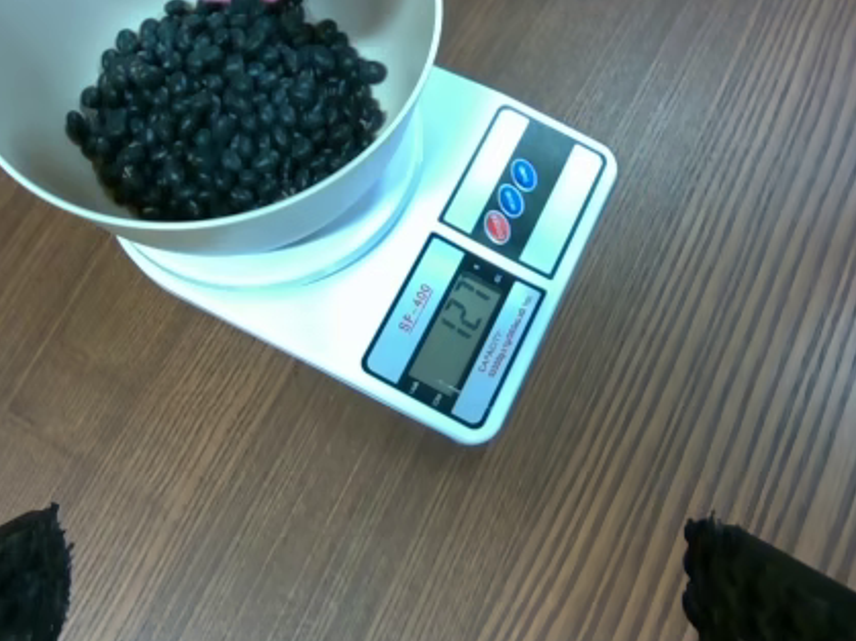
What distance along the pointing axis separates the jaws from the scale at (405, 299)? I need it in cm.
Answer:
18.3 cm along the approach axis.
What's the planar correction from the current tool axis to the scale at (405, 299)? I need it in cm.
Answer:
It's 0.6 cm to the right and 4.3 cm down in the gripper's frame.
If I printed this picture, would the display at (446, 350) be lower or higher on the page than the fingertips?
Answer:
The display at (446, 350) is higher in the picture.
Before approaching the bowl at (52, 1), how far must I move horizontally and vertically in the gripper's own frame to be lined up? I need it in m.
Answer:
In the gripper's own frame, pointing the fingers straight at the bowl at (52, 1) calls for a shift of 0.133 m to the left and 0.071 m up.
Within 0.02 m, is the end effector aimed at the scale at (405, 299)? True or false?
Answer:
false
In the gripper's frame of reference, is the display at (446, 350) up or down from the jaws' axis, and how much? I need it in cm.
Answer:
You'd move 6.1 cm down.
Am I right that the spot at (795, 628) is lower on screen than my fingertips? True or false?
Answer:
True.
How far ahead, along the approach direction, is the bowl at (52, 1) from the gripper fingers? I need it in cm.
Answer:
That'd be 21.6 cm.
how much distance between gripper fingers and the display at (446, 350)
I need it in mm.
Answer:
About 183 mm.
